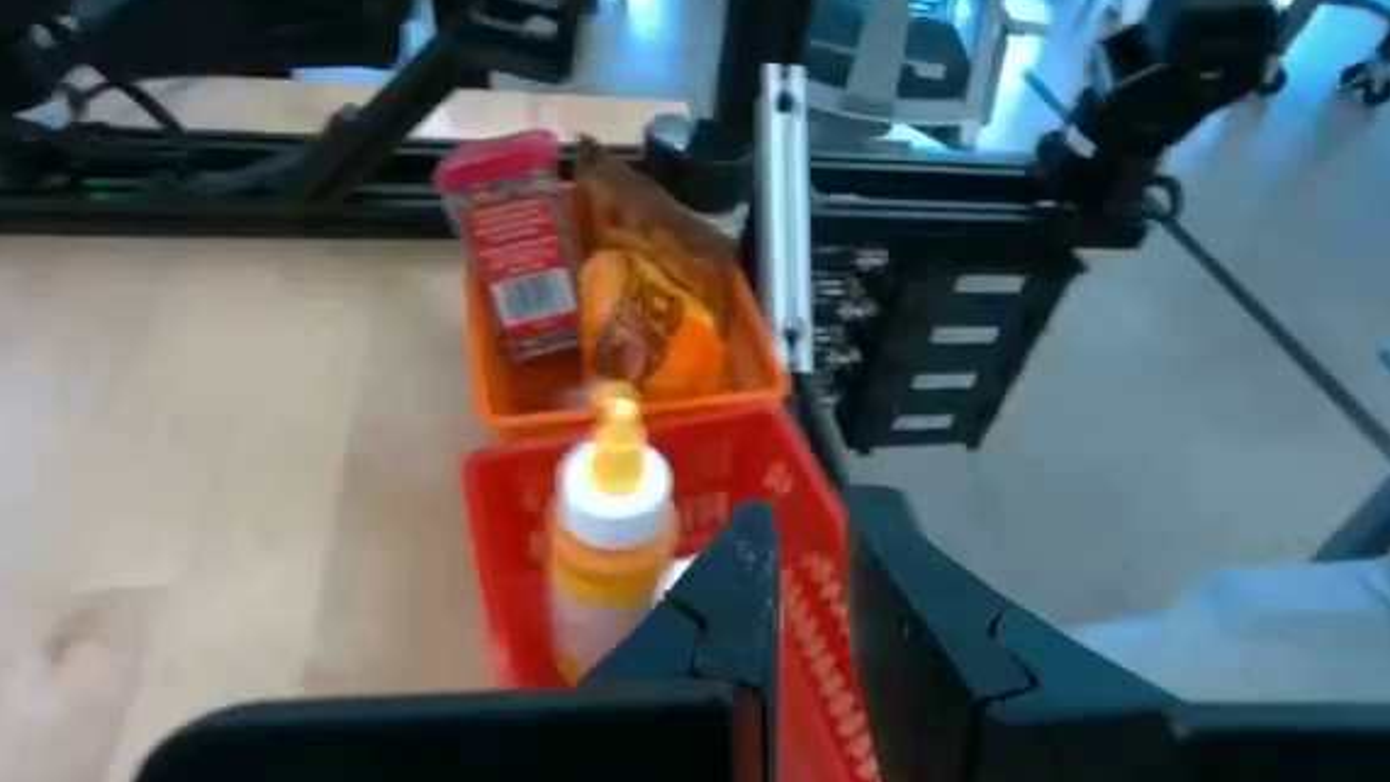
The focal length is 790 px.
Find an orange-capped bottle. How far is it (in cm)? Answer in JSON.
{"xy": [604, 512], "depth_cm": 19.4}
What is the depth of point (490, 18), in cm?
22.3
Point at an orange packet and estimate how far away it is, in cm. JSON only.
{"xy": [653, 332], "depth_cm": 28.6}
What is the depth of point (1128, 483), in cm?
153.3
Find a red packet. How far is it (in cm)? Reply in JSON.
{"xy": [519, 254], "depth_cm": 31.1}
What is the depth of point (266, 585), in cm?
26.9
